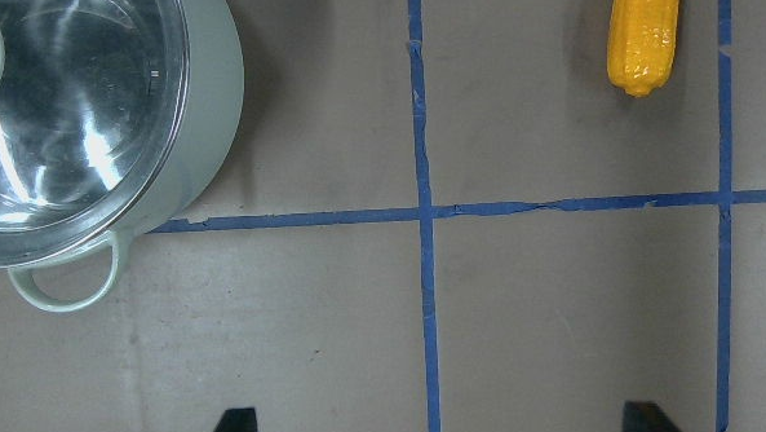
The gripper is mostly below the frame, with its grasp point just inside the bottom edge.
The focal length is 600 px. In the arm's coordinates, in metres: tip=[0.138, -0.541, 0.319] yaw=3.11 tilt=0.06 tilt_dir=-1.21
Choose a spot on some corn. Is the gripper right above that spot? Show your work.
Corn: at (645, 3)
Going straight down, the gripper lands at: (417, 259)
Error right in the picture ≈ 0.162 m
Error up in the picture ≈ 0.185 m
Picture right, in the arm's axes = (cos(yaw), sin(yaw)) = (cos(3.11), sin(3.11)) = (-1.000, 0.032)
Picture up, in the arm's axes = (-sin(yaw), cos(yaw)) = (-0.032, -1.000)
Move = error right · picture right + error up · picture up = 0.162 · (-1.000, 0.032) + 0.185 · (-0.032, -1.000) = (-0.168, -0.180) m
Goal = tip + move = (0.138, -0.541) + (-0.168, -0.180) = (-0.030, -0.721) m
Length of the move = √((-0.168)² + (-0.180)²) = 0.246 m
Lined up (within 0.02 m)? 0.246 ≥ 0.02, so no
